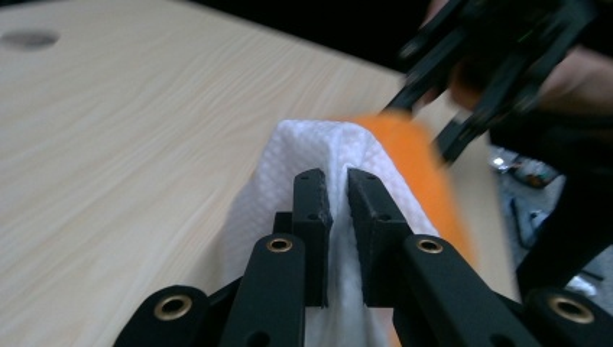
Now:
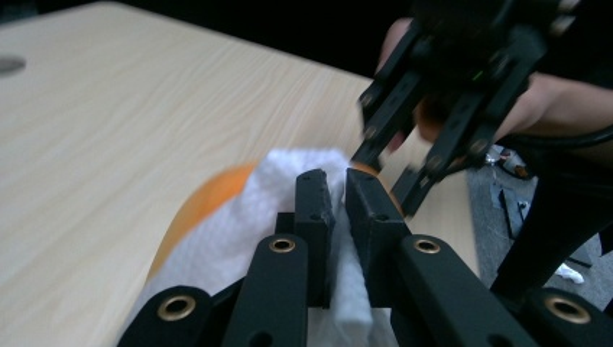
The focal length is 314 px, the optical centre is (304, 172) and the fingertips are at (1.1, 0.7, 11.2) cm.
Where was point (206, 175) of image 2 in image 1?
[235, 152]
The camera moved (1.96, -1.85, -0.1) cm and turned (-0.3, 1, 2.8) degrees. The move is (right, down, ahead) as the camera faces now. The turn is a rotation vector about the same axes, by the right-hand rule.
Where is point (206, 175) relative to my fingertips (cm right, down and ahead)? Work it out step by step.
In image 1: (235, 152)
Lens distortion: small
With the camera's turn undone = (235, 152) rotated by (0.3, -1, -2.8) degrees = (228, 154)
Shift in x = 228 − 206 = 22 px
Pixels from centre = 228 − 304 = -76 px
Depth = (focal length × move right − pixels from centre × move ahead) / shift = (314 × 1.96 − (-76) × (-0.1)) / 22 = (615.44 − 7.6) / 22 = 607.84 / 22 = 27.6 cm
Right of the camera = (x − centre x) × depth / focal length = (206 − 304) × 27.6 / 314 = -8.6 cm
Down from the camera = (y − centre y) × depth / focal length = (175 − 172) × 27.6 / 314 = 0.3 cm
From the fingertips = (right, down, depth) − fingertips = (-8.6, 0.3, 27.6) − (1.1, 0.7, 11.2) = (-9.7, -0.4, 16.4) cm
Would the fingertips close on that exact spot? no
